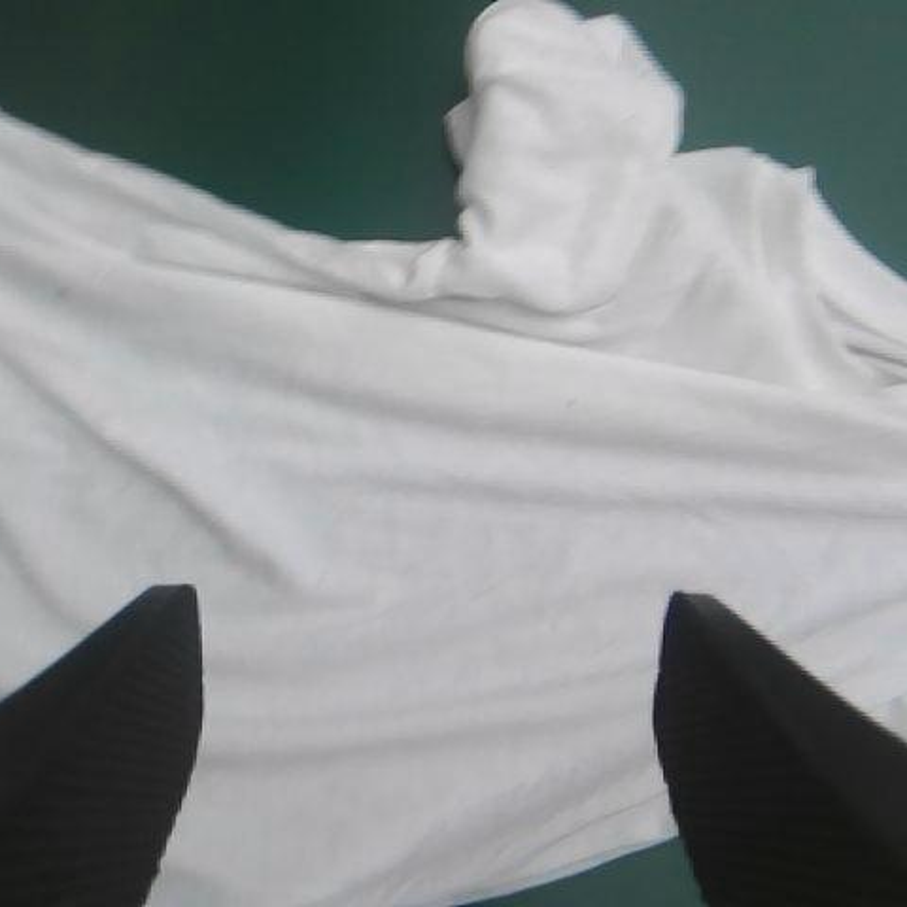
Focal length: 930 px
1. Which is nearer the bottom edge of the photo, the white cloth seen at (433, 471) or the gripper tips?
The gripper tips.
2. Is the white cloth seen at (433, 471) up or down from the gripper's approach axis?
Down.
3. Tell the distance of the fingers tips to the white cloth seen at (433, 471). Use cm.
25.1 cm.
